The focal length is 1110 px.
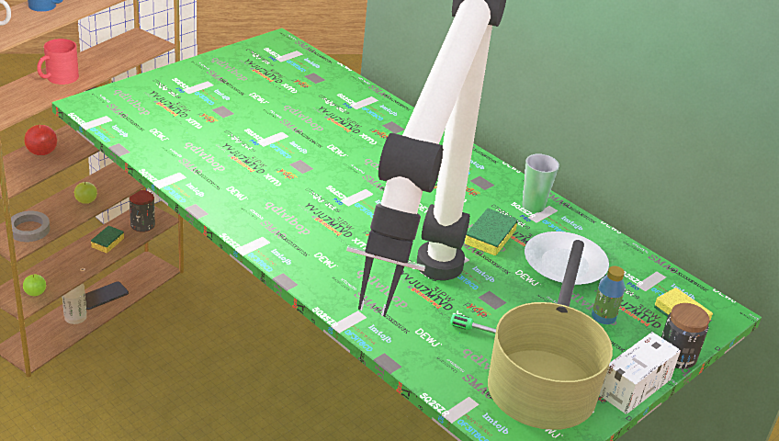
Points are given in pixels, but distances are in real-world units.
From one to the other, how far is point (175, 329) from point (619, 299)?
66.00 inches

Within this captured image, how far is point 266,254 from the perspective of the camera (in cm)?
218.8

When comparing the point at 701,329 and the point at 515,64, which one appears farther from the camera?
the point at 515,64

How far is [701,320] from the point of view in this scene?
6.518ft

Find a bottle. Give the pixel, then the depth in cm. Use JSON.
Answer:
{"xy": [609, 296], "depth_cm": 207.5}

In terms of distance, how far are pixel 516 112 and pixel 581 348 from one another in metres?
1.061

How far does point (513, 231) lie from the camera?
2.311 m

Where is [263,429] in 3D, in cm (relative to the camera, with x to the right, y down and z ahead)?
(-34.9, 57.8, 306.4)

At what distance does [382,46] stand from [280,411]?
108.3 cm

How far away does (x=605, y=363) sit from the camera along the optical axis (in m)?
1.907

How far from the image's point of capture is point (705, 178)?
2.556 metres

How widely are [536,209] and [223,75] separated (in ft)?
2.865

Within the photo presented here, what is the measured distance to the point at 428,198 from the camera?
2395mm

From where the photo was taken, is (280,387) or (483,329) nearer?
(483,329)

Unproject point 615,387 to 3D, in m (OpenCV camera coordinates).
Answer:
(0.392, 0.289, 1.918)

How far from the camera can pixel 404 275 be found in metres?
2.176

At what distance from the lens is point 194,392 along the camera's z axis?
3.151m

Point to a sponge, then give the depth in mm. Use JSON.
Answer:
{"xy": [491, 231], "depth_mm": 2271}

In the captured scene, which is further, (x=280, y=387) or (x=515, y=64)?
(x=280, y=387)
